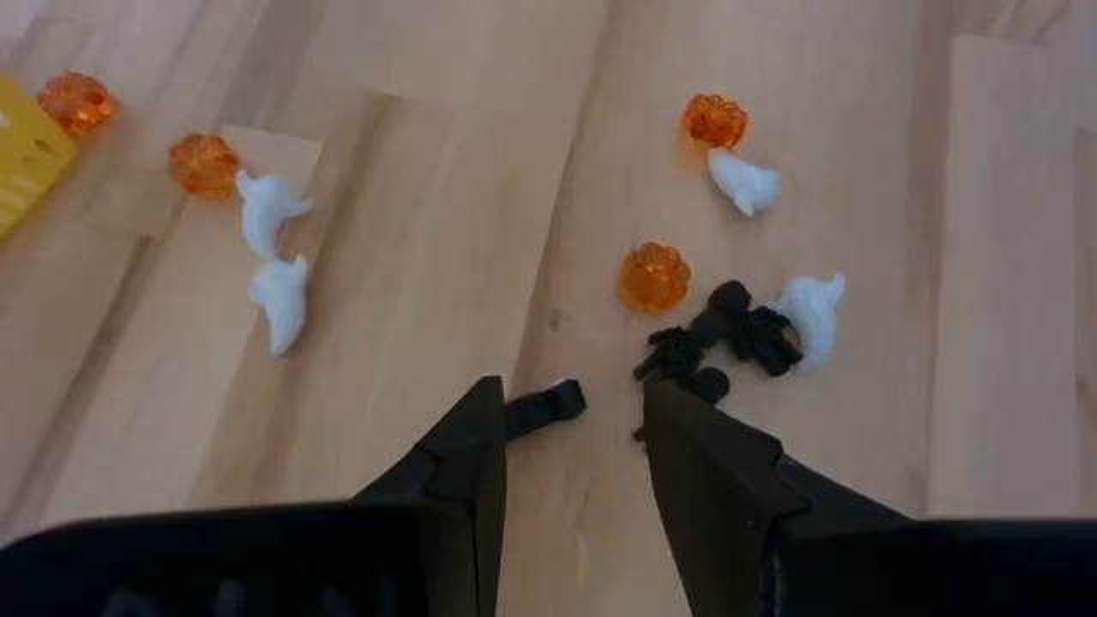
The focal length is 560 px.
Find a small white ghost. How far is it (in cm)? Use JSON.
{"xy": [276, 292], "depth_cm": 18.3}
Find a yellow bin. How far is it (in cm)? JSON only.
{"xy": [36, 144], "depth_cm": 19.3}
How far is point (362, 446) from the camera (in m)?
0.180
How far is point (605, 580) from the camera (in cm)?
16.9
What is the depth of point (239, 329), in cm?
19.1
